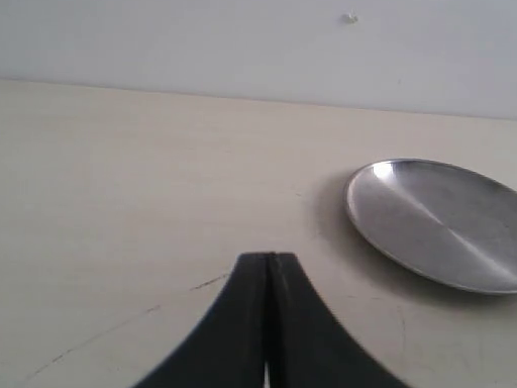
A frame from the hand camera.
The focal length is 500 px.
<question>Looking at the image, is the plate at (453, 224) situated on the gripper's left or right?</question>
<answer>right</answer>
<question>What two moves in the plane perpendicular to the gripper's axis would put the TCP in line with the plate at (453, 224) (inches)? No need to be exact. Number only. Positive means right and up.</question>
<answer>7, -6</answer>
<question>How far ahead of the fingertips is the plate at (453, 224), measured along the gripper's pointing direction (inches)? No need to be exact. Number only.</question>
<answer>13</answer>
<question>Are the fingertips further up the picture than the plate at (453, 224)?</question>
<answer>no</answer>
